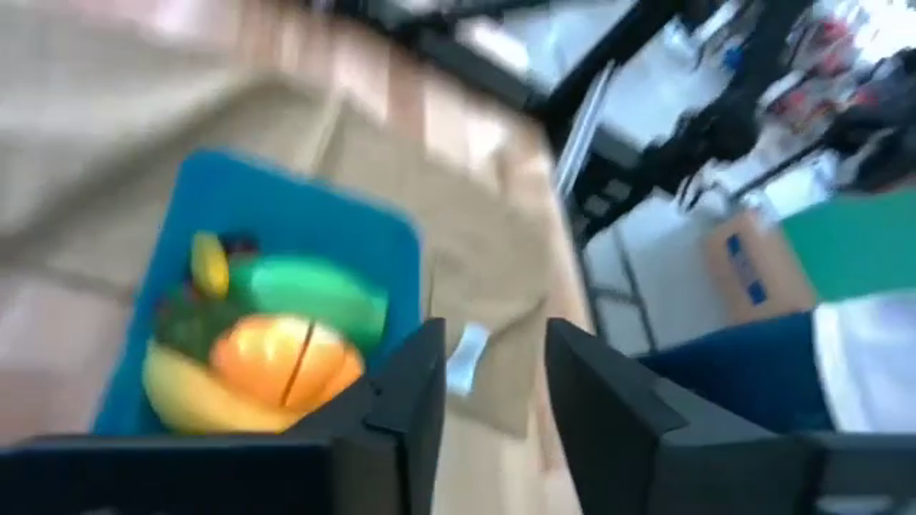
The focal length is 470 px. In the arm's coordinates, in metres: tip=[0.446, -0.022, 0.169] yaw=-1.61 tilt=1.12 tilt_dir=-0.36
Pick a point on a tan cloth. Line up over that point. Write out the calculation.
Tan cloth: at (116, 102)
Where the gripper would land: (281, 491)
Offset right in the picture: about -0.154 m
Offset up in the picture: about 0.200 m
Picture right, in the arm's axes = (cos(yaw), sin(yaw)) = (cos(-1.61), sin(-1.61)) = (-0.039, -0.999)
Picture up, in the arm's axes = (-sin(yaw), cos(yaw)) = (0.999, -0.039)
Move = offset right * picture right + offset up * picture up = -0.154 * (-0.039, -0.999) + 0.200 * (0.999, -0.039) = (0.206, 0.146) m
Target = tip + move = (0.446, -0.022) + (0.206, 0.146) = (0.652, 0.124) m
Distance to move = sqrt(0.206^2 + 0.146^2) = 0.252 m
Lined up before moving (within 0.02 m)? 0.252 >= 0.02, so no
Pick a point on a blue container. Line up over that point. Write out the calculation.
Blue container: at (236, 195)
Where the gripper would land: (281, 491)
Offset right in the picture: about -0.070 m
Offset up in the picture: about 0.124 m
Picture right, in the arm's axes = (cos(yaw), sin(yaw)) = (cos(-1.61), sin(-1.61)) = (-0.039, -0.999)
Picture up, in the arm's axes = (-sin(yaw), cos(yaw)) = (0.999, -0.039)
Move = offset right * picture right + offset up * picture up = -0.070 * (-0.039, -0.999) + 0.124 * (0.999, -0.039) = (0.127, 0.065) m
Target = tip + move = (0.446, -0.022) + (0.127, 0.065) = (0.573, 0.043) m
Distance to move = sqrt(0.127^2 + 0.065^2) = 0.143 m
Lined up before moving (within 0.02 m)? 0.143 >= 0.02, so no
